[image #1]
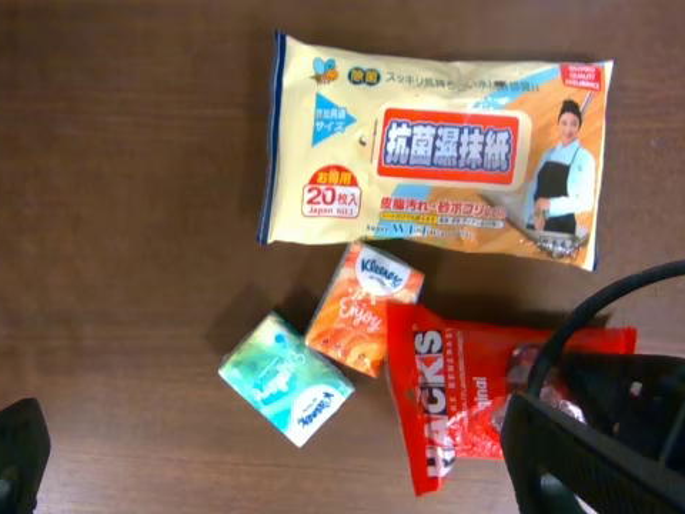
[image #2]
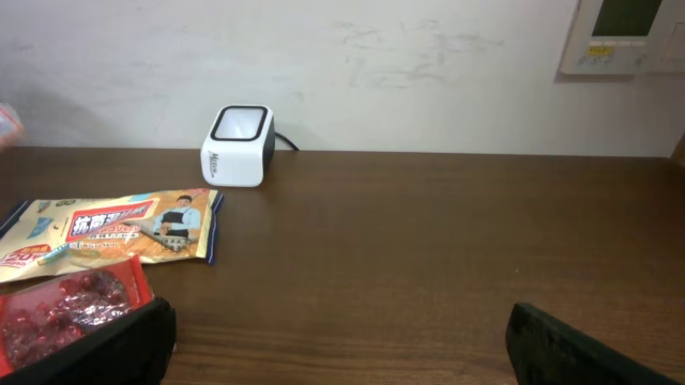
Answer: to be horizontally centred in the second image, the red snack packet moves right.
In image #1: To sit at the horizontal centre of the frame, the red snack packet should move left.
